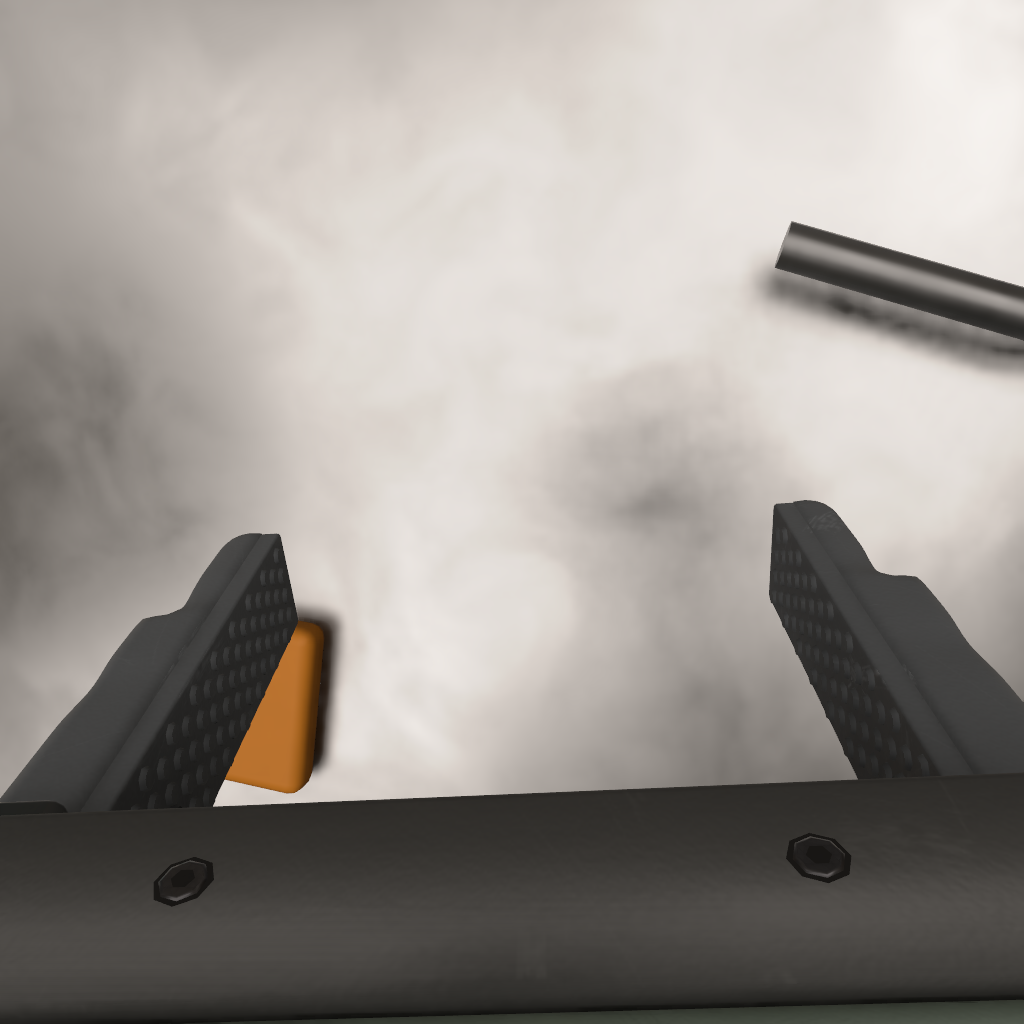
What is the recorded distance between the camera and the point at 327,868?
7.0 cm

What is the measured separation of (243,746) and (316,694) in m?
0.035

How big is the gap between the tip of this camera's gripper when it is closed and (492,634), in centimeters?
17.6

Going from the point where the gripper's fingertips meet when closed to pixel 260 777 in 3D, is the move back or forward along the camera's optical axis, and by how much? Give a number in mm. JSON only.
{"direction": "forward", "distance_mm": 181}

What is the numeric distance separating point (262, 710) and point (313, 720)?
0.021m

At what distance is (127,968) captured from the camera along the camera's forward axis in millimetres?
62

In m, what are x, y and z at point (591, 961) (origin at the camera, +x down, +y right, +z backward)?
(0.031, 0.006, -0.060)

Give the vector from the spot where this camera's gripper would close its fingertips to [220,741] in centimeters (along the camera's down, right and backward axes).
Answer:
(2.4, -4.6, 3.6)

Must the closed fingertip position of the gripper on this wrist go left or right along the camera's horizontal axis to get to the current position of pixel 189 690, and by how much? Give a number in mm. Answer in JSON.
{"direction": "left", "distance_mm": 47}

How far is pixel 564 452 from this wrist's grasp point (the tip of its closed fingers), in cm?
16.0

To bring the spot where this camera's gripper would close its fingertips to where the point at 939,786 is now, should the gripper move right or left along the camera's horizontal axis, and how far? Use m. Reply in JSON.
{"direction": "right", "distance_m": 0.033}

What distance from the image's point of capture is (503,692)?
0.338 metres

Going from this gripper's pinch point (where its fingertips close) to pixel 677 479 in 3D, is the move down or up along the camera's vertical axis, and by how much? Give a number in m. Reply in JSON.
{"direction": "up", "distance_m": 0.022}

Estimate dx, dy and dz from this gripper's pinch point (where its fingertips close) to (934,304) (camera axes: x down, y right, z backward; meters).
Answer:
(-0.070, 0.119, -0.084)

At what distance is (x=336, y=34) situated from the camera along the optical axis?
1.025 ft

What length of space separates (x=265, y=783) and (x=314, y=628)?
6.6cm

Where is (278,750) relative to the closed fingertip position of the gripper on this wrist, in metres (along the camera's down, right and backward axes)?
(0.085, -0.095, -0.177)

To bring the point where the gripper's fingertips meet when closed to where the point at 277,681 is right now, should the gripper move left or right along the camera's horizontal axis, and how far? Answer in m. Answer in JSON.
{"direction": "left", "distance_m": 0.094}

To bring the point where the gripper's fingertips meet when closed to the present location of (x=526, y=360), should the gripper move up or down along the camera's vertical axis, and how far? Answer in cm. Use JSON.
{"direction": "up", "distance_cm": 6.6}

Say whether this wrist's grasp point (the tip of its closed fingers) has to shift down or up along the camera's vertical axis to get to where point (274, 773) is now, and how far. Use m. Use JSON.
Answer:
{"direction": "down", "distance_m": 0.094}
